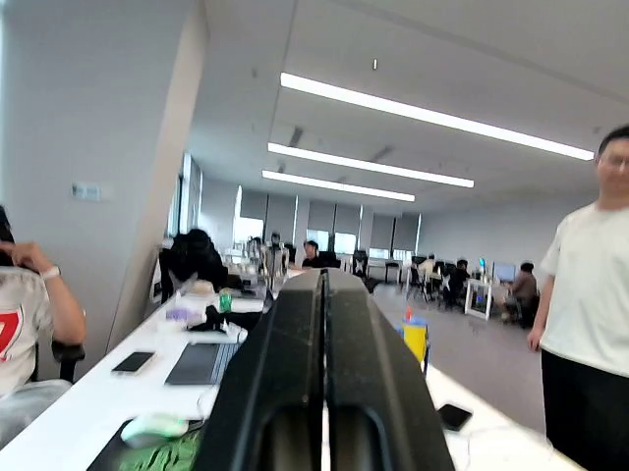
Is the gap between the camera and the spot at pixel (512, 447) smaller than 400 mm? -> No.
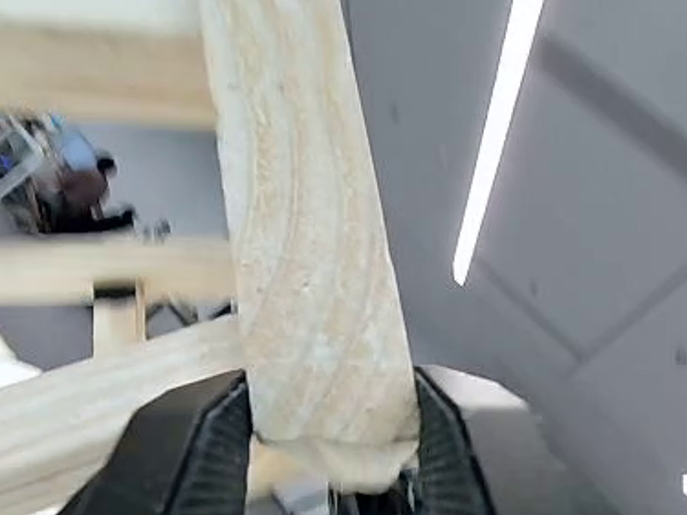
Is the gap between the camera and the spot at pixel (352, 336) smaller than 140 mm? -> Yes.
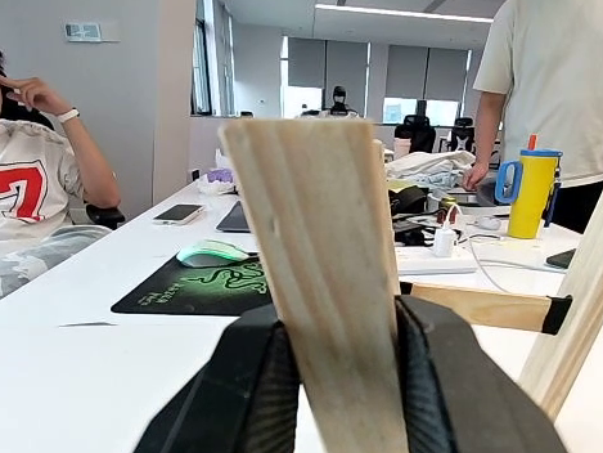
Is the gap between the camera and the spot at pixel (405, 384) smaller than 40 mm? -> No.
